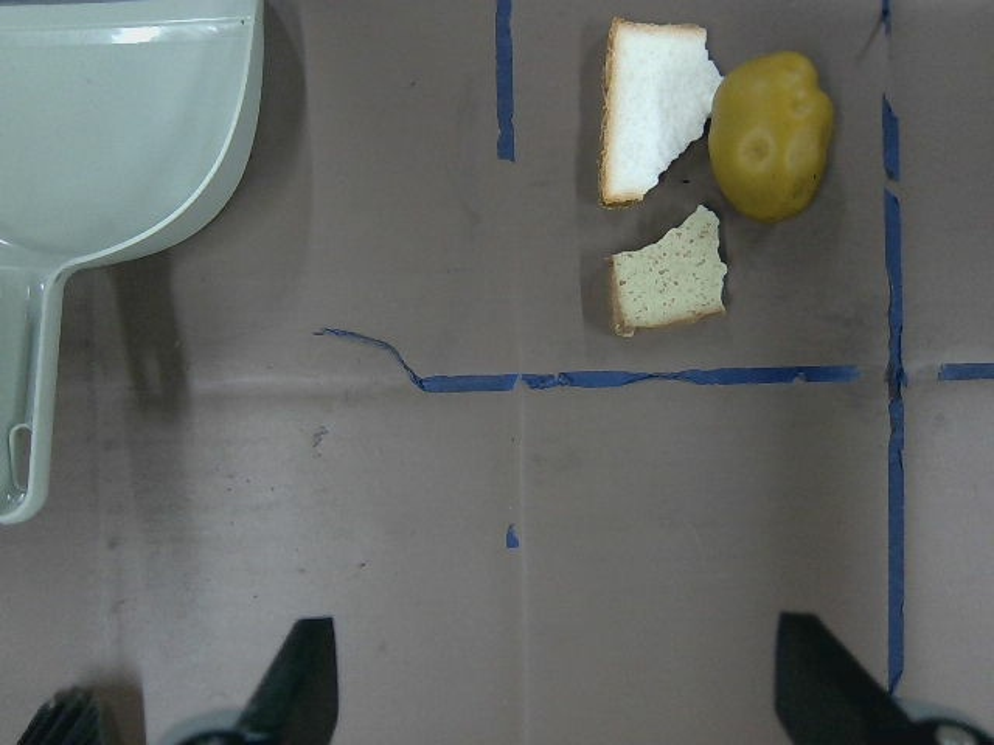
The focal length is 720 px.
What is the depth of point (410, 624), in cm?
44.3
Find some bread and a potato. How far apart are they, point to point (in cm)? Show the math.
Bread: at (654, 110), depth ≈ 42.2 cm
Potato: at (771, 137), depth ≈ 38.9 cm
Offset in the image plane ≈ 6.2 cm
Depth offset = 42.2 − 38.9 = 3.3 cm
Distance = √(offset in the image plane² + depth offset²) = √(6.2² + 3.3²) = 7.0 cm
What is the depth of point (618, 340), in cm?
44.3
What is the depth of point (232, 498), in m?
0.438
